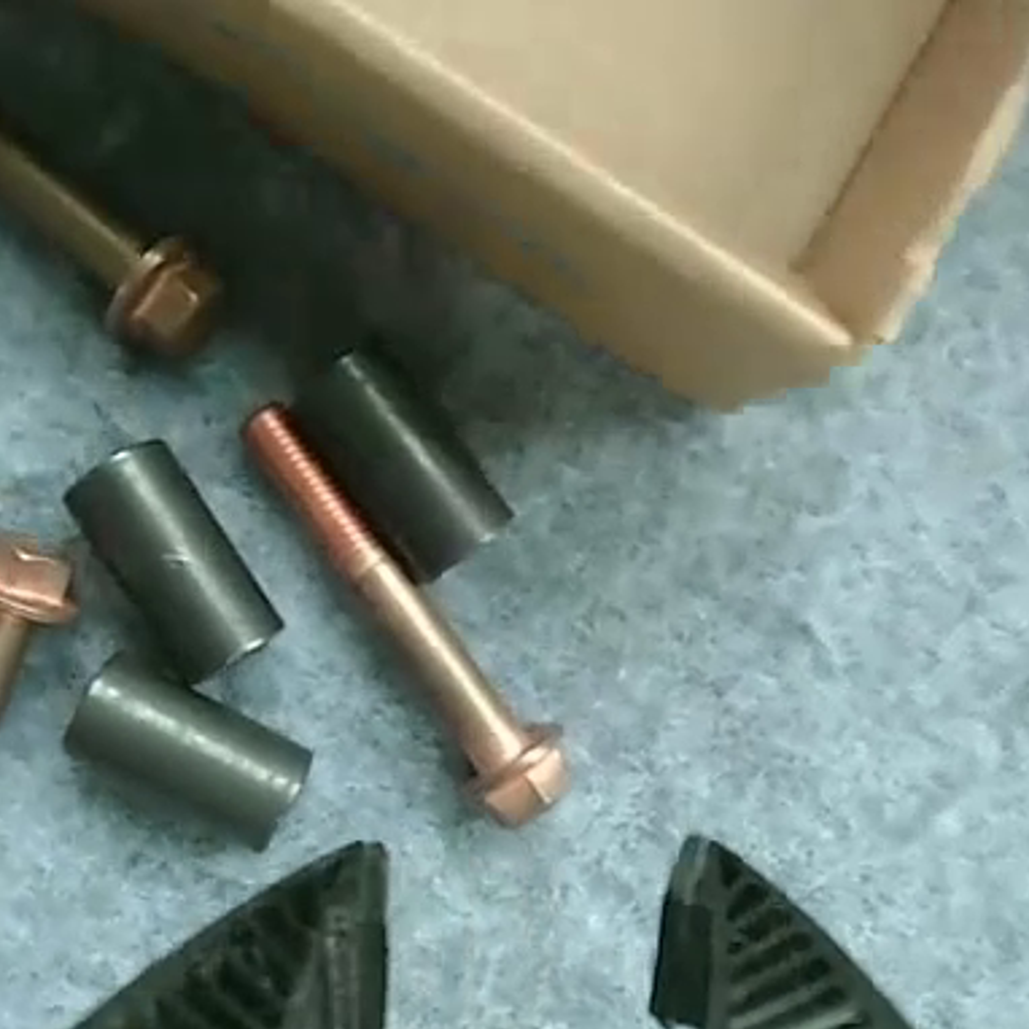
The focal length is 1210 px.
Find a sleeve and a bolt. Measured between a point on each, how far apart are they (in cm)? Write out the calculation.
Sleeve: pixel (402, 459), depth ≈ 18.0 cm
Bolt: pixel (402, 615), depth ≈ 18.7 cm
Gap across the image ≈ 2.3 cm
Depth gap = 18.7 − 18.0 = 0.7 cm
Total distance = √(gap across the image² + depth gap²) = √(2.3² + 0.7²) = 2.4 cm
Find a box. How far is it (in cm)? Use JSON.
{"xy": [661, 138], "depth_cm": 19.4}
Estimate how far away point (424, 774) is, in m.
0.199
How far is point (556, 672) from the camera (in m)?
0.199
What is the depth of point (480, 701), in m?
0.187
